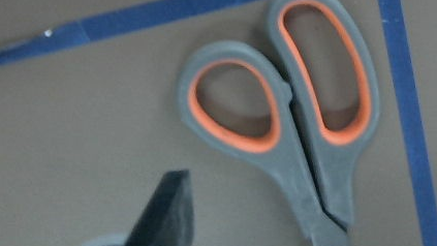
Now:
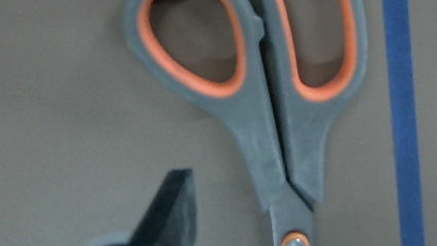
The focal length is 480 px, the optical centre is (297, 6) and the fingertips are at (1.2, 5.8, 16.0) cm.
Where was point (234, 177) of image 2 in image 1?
[279, 213]
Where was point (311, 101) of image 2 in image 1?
[336, 145]
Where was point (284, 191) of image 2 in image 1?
[322, 220]
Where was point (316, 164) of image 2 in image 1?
[346, 195]
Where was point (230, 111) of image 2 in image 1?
[271, 161]
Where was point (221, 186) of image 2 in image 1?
[269, 221]
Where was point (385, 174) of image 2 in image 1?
[405, 194]
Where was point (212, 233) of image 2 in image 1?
out of view
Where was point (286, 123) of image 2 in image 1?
[318, 165]
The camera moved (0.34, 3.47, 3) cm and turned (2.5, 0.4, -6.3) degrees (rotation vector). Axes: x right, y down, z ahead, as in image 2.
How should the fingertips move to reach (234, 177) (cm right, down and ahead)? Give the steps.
Same point in image 1: (279, 213)
Lens distortion: small
Corrected for the turn = (279, 213) rotated by (-2.5, -0.4, 6.3) degrees = (251, 235)
Parallax in y = 235 - 177 = 58 px
Pixels from centre = 235 - 6 = 229 px
Depth = (focal length * move down - pixels from centre * move ahead) / parallax = (480 * 3.47 - 229 * 3) / 58 = (1665.6 - 687) / 58 = 978.6 / 58 = 16.9 cm
Right of the camera = (x - centre x) * depth / focal length = (234 - 297) * 16.9 / 480 = -2.2 cm
Down from the camera = (y - centre y) * depth / focal length = (177 - 6) * 16.9 / 480 = 6.0 cm
From the fingertips = (right, down, depth) - fingertips = (-2.2, 6.0, 16.9) - (1.2, 5.8, 16.0) = (-3.4, 0.2, 0.9) cm
Between the fingers? maybe
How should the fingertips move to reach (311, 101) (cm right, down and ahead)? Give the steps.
Same point in image 1: (336, 145)
Lens distortion: small
Corrected for the turn = (336, 145) rotated by (-2.5, -0.4, 6.3) degrees = (316, 171)
Parallax in y = 171 - 101 = 70 px
Pixels from centre = 171 - 6 = 165 px
Depth = (focal length * move down - pixels from centre * move ahead) / parallax = (480 * 3.47 - 165 * 3) / 70 = (1665.6 - 495) / 70 = 1170.6 / 70 = 16.7 cm
Right of the camera = (x - centre x) * depth / focal length = (311 - 297) * 16.7 / 480 = 0.5 cm
Down from the camera = (y - centre y) * depth / focal length = (101 - 6) * 16.7 / 480 = 3.3 cm
From the fingertips = (right, down, depth) - fingertips = (0.5, 3.3, 16.7) - (1.2, 5.8, 16.0) = (-0.7, -2.5, 0.7) cm
Between the fingers? no
